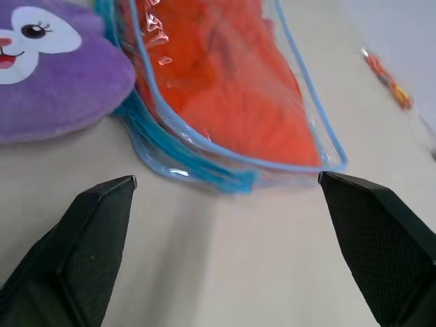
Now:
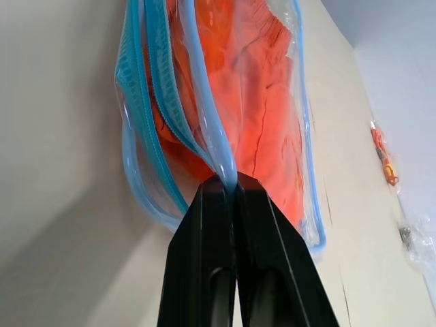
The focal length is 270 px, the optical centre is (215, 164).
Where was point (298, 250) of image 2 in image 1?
on the gripper
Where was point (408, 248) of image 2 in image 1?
out of view
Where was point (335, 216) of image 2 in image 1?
hidden
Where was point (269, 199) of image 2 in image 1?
on the gripper
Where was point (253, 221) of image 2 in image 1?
on the gripper
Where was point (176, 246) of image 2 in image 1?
on the gripper
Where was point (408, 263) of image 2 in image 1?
out of view
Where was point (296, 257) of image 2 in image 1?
on the gripper
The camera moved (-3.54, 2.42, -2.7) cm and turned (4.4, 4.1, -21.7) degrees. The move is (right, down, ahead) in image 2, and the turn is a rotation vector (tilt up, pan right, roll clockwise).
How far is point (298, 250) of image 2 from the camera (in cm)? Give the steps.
Same point in image 1: it moves with the camera, so can't triangulate
Depth by eye ≈ 6.3 cm
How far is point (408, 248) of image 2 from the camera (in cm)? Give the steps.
Same point in image 1: out of view, so can't triangulate
Depth by eye ≈ 46.6 cm
